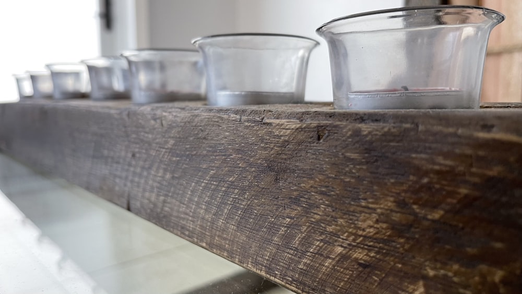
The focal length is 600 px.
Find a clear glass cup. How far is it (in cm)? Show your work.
Position in the image: (410, 57)
Endpoints: (330, 63), (485, 49)
Apparent size = sqrt((485 - 330)^2 + (63 - 49)^2) = 156 px
Real size ≈ 5.1 cm
Distance = focal length * real size / apparent size = 600 * 5.1 / 156 = 19.6 cm
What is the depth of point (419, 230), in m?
0.176
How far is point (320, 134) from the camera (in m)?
0.195
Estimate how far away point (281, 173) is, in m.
0.209
